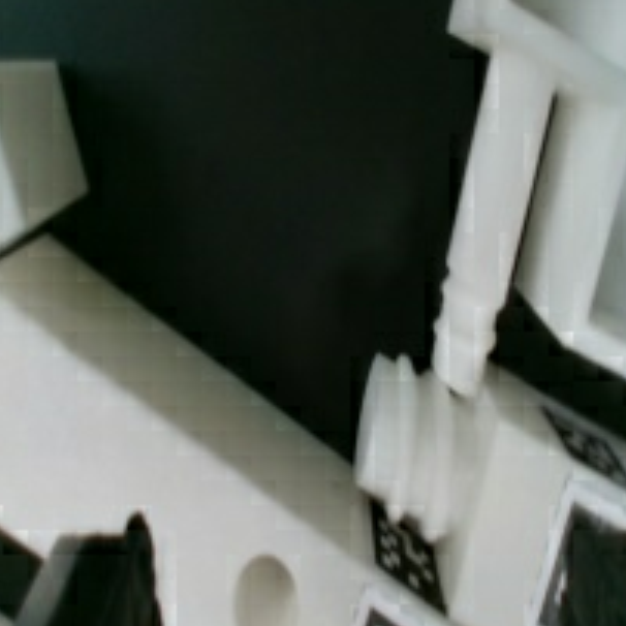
Question: distance from camera to the spot at pixel column 562, row 51 in centimetres? Return JSON.
Answer: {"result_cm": 9.6}

Question: How far is the spot at pixel column 66, row 141 away from the spot at pixel column 562, row 51 in centimetres? Return JSON.
Answer: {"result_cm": 11.8}

Question: need distance the spot at pixel column 271, row 196 to the spot at pixel column 432, row 599
Measure in centimetres. Return JSON.
Answer: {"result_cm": 7.2}

Question: Measure how far the spot at pixel column 602, row 72 and the spot at pixel column 429, row 243 are from each other. Measure in centimetres. Return JSON.
Answer: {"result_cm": 4.8}

Question: In this picture, how far from the camera is the spot at pixel column 271, row 196 in centimetres? Return JSON.
Answer: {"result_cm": 13.3}

Question: What depth does the camera see the spot at pixel column 602, row 72 at in centimetres? Return JSON.
Answer: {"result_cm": 9.7}

